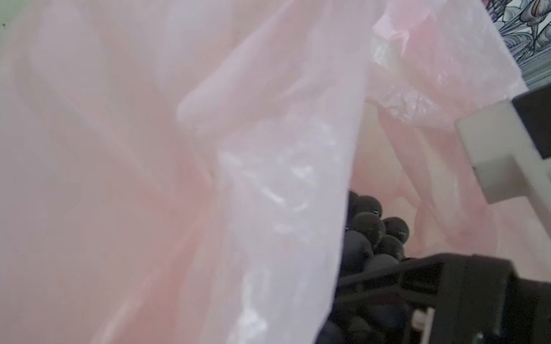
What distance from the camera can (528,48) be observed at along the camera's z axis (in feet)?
2.60

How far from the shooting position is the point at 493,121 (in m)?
0.17

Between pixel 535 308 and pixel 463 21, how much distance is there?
16.0 cm

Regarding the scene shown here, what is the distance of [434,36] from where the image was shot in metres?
0.23

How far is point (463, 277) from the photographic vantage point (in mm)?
122

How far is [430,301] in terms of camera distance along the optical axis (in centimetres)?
12.4

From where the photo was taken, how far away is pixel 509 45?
30.38 inches

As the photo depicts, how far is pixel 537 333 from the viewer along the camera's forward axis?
0.12m

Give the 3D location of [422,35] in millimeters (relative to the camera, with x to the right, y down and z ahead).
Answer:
(77, -69, 235)

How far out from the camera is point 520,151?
163mm

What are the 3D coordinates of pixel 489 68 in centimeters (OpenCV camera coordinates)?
(11.2, -5.2, 24.0)
